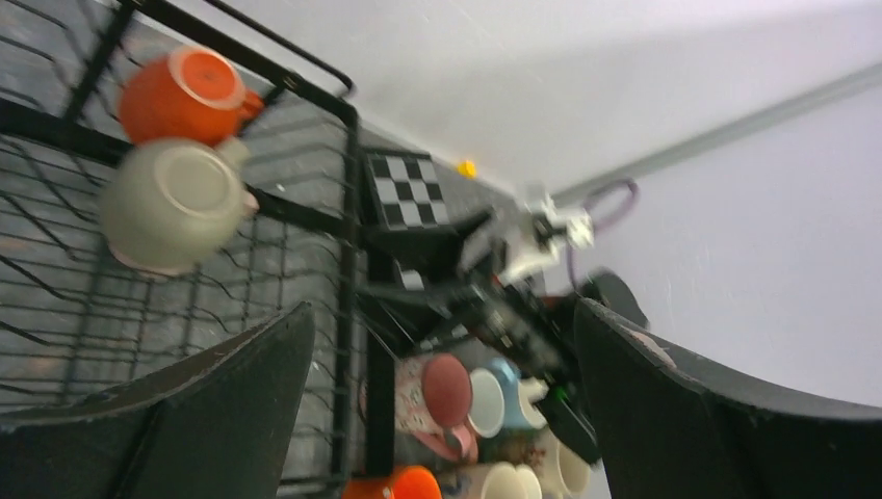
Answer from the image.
Operator: If I rotate the picture 270 degrees clockwise, is the gripper above or below the beige cup seen at 176,205?
Robot: above
Operator: Trimming the image upward from its lower edge, which of the beige cup seen at 176,205 or the pink mug seen at 433,384 is the first to be trimmed off?
Robot: the pink mug
Operator: Suppose the pink mug seen at 433,384 leans over sideways onto the orange cup seen at 188,99. Which side of the pink mug seen at 433,384 should be propped, left or right, camera's view?
Robot: left
Operator: Suppose the wrist-camera picture is spun 180 degrees. Of the orange cup seen at 188,99 or the beige cup seen at 176,205, which ends up closer to the image's bottom?
Robot: the orange cup
Operator: Which side of the pink mug seen at 433,384, left or right from the camera's view, can a gripper come in from sideways with no risk of bumping the beige cup seen at 176,205?
Robot: right
Operator: Suppose someone stood far beyond both objects, looking straight back toward the camera. Which would be farther from them, the pink mug seen at 433,384 or the orange cup seen at 188,99?
Robot: the orange cup
